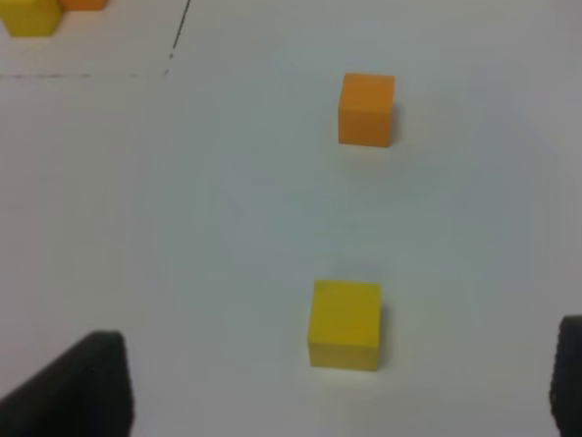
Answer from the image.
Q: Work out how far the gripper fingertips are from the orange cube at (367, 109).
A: 26.7 cm.
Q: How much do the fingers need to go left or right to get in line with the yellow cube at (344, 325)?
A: Right 1.6 cm.
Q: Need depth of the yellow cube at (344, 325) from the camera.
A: 28.8 cm.
